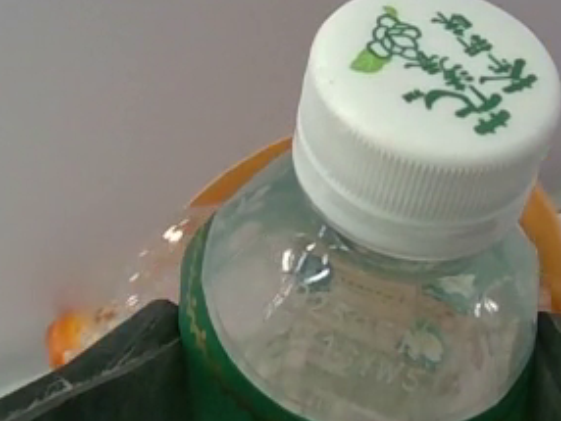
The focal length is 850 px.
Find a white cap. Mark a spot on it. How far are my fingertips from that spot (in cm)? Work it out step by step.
Where the fingertips would meet: pixel (357, 323), depth ≈ 14.9 cm
White cap: pixel (428, 106), depth ≈ 9.7 cm
Ahead = object depth - fingertip depth = 9.7 - 14.9 = -5.2 cm
Right of the fingertips ≈ 0.9 cm
Down from the fingertips ≈ -3.1 cm
Straight-line distance = sqrt(ahead^2 + right^2 + down^2) = sqrt((-5.2)^2 + 0.9^2 + (-3.1)^2) = 6.1 cm
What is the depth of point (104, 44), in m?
0.53
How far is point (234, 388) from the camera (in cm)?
11.5
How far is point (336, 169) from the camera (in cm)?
10.0
